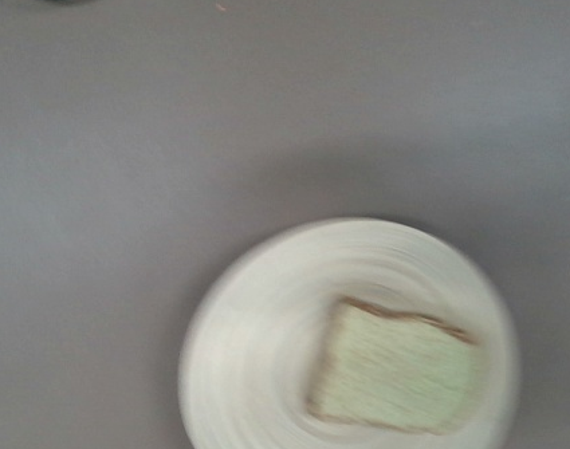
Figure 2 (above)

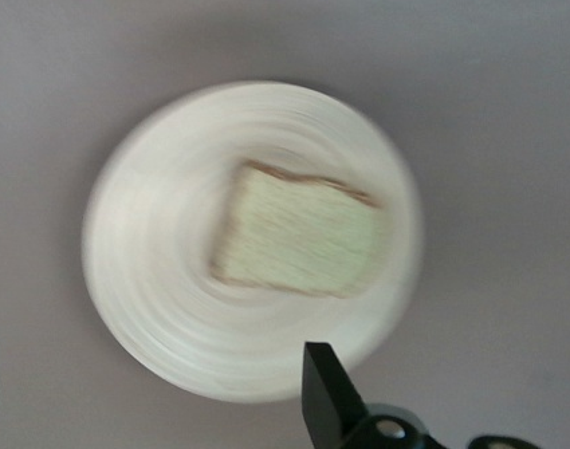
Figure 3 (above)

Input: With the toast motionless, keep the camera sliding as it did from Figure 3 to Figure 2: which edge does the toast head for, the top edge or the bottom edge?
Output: The bottom edge
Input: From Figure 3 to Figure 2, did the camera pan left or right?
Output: Left
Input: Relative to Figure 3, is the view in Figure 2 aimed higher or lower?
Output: Higher
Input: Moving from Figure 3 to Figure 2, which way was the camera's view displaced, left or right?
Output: Left
